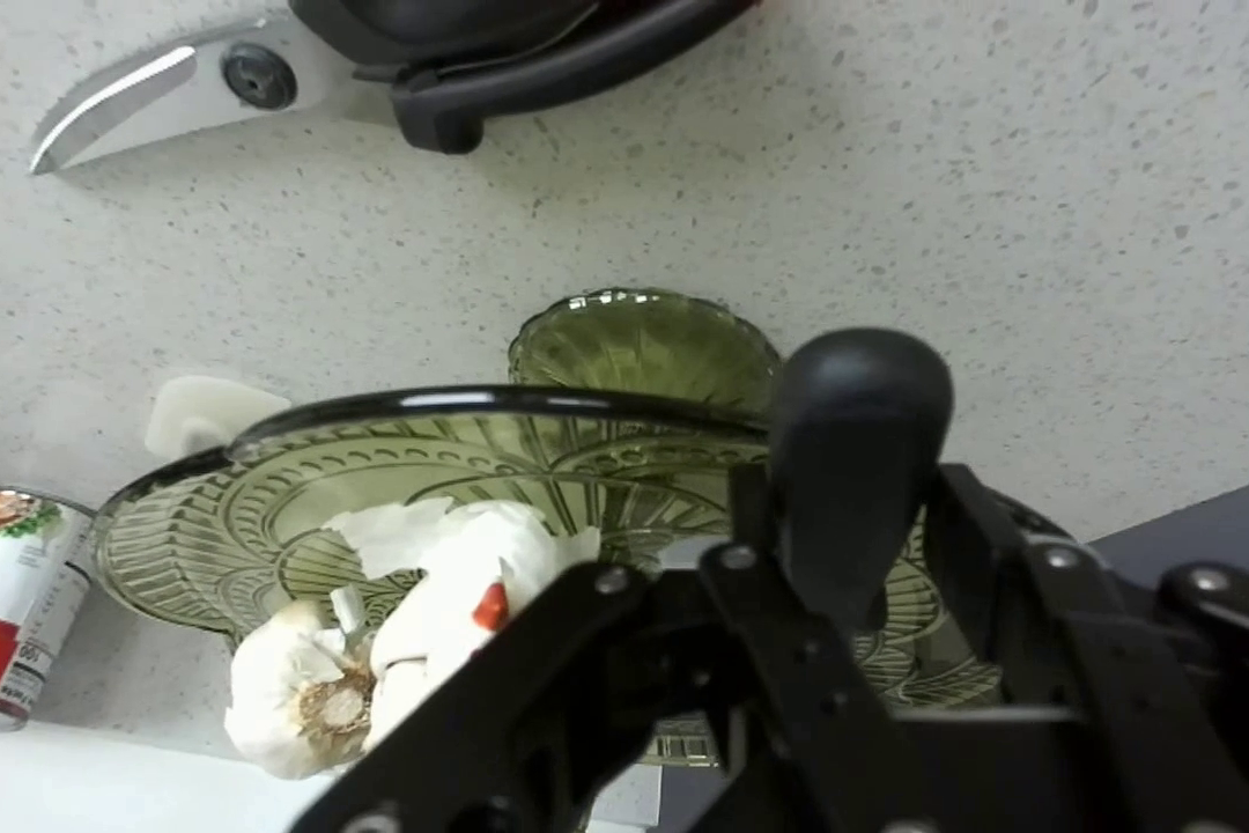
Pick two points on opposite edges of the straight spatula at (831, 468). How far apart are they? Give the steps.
Real span ≈ 2.9 cm
Edge pixels: (770, 449), (922, 497)
Span in the image = sqrt((922 - 770)^2 + (497 - 449)^2) = 159 px
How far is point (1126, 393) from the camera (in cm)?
34.8
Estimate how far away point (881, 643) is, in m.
0.283
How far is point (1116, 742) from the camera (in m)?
0.080
